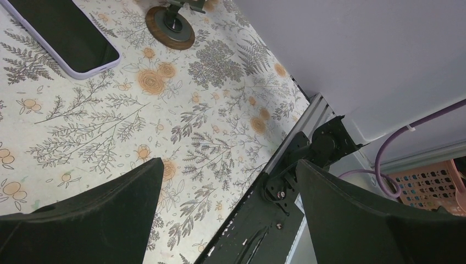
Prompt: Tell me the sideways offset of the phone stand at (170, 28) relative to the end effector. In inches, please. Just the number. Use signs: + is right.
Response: -4.5

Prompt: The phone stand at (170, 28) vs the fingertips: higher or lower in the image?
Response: higher

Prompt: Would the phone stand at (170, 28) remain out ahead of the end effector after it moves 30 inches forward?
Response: no

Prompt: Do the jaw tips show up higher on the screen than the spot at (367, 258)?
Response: yes

